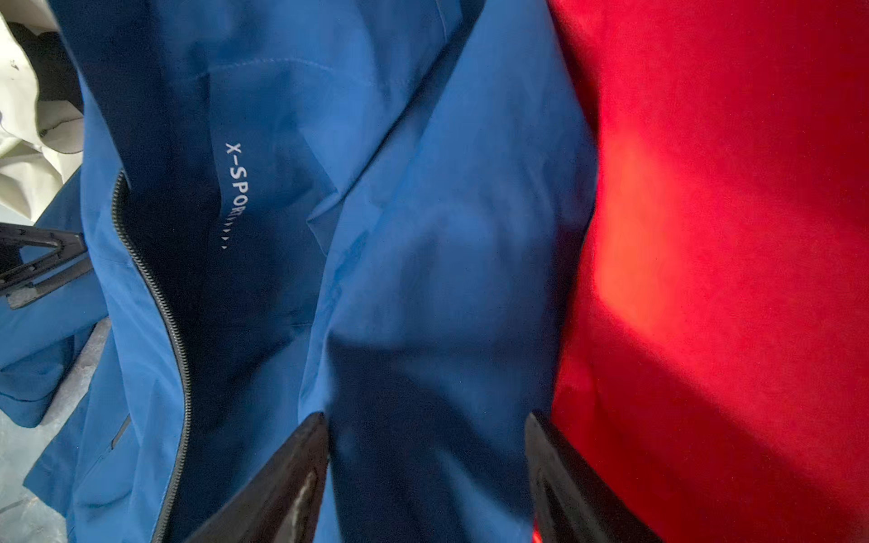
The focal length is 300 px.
Query: If a laser pointer's dot moved from the zipper at (122, 191) to the blue jacket at (339, 164) on a screen displaying this picture, would it travel left or right?
Result: right
Query: Going left to right through the image, is the zipper at (122, 191) the first of the zipper at (122, 191) and the blue jacket at (339, 164) you would count?
Result: yes
